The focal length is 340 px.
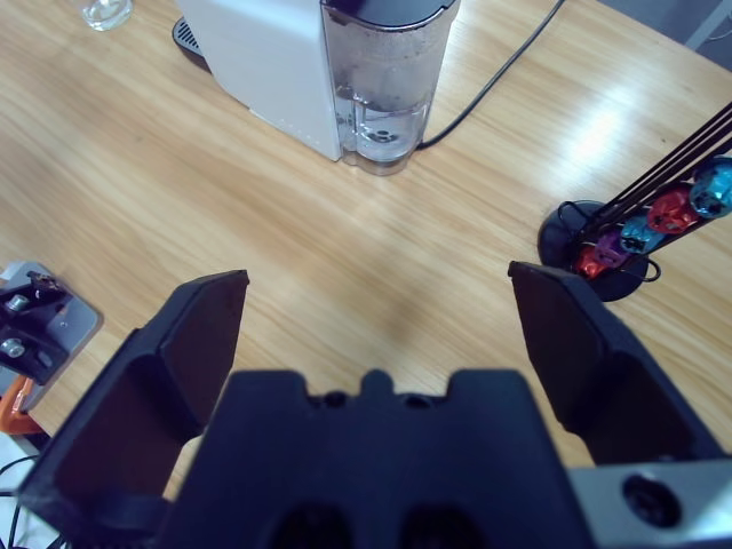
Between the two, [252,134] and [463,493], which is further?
[252,134]

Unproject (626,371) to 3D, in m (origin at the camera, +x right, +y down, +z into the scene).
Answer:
(0.052, 0.017, 0.070)

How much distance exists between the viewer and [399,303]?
1.105 feet

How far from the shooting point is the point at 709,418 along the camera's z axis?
12.24 inches

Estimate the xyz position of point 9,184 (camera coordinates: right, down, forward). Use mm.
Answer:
(-416, -120, 369)

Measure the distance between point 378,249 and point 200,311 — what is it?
27.2 cm

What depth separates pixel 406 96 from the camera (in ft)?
0.90

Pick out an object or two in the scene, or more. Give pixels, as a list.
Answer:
- clear water tank [384,87]
- black cord [506,65]

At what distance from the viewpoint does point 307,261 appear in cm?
34.8

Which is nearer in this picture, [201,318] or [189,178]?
[201,318]

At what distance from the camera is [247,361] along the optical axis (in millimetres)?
318

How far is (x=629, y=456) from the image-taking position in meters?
0.07

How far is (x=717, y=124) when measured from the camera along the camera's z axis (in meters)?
0.21

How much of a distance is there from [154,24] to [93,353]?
0.43 meters

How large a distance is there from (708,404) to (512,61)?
43.4 cm

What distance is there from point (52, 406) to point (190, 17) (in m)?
0.39

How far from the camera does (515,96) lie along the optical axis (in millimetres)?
409

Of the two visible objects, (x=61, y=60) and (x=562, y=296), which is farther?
(x=61, y=60)
